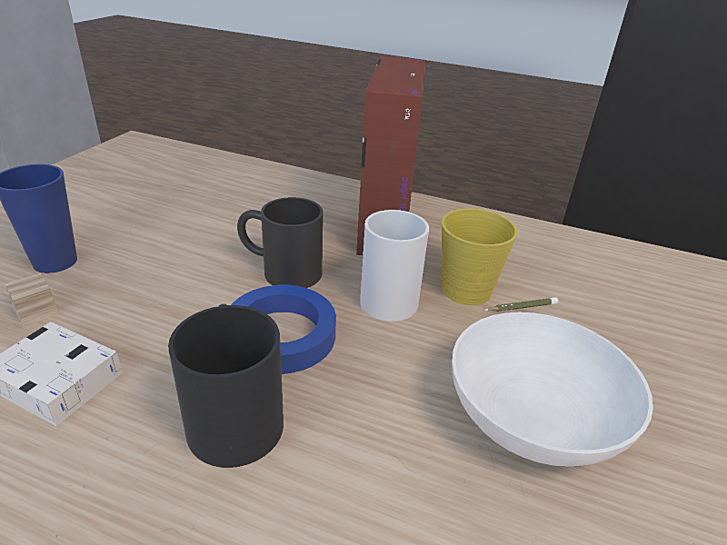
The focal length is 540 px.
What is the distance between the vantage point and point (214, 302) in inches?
23.32

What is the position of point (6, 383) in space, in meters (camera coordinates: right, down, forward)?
(-0.295, 0.092, 0.448)

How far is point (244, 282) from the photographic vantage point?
0.63m

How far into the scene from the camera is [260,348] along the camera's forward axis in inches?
17.66

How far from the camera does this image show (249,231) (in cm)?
72.3

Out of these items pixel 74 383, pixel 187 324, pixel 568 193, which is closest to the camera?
pixel 187 324

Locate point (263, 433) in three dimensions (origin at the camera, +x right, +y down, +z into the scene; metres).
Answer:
(-0.077, 0.125, 0.419)

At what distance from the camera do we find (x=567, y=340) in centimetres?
51.5

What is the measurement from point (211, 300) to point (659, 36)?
4.370 ft

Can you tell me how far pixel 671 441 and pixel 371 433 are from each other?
260 millimetres

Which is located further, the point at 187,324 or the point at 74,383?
the point at 74,383

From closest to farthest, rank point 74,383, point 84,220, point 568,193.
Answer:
1. point 74,383
2. point 84,220
3. point 568,193

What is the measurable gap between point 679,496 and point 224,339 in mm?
382

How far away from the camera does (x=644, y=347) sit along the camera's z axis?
0.57 metres

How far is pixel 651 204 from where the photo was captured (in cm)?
156.4

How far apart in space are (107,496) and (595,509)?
14.35 inches

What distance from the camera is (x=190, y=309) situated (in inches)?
22.88

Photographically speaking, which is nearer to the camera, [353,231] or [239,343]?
[239,343]

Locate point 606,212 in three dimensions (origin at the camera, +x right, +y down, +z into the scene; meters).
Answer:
(0.728, -0.181, 1.622)

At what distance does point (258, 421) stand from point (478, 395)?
0.653ft

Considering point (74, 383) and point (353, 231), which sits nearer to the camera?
point (74, 383)

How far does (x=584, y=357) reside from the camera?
1.662 feet

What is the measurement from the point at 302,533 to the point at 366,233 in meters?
0.28
